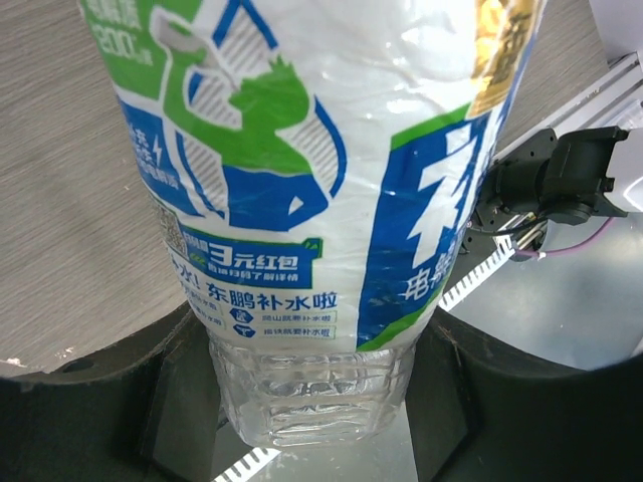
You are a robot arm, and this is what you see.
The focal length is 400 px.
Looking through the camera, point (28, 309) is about 31.8 centimetres away.
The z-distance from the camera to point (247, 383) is 10.5 centimetres.
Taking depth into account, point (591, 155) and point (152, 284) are 41.8 centimetres apart.
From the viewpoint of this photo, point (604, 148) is 35.2 centimetres away.
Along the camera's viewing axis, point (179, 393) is 9.2 centimetres out.
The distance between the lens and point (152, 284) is 35.2 centimetres.
